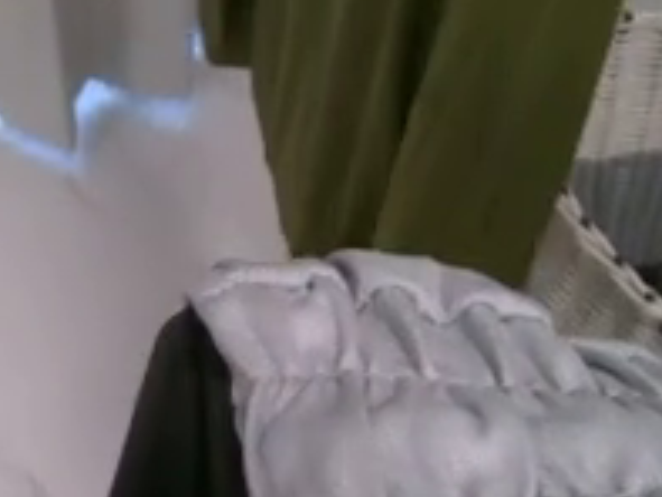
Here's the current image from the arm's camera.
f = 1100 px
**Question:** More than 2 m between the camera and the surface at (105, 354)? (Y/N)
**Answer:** N

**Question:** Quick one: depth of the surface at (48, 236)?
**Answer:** 1.29 m

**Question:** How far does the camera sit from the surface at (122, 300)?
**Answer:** 1.24 m

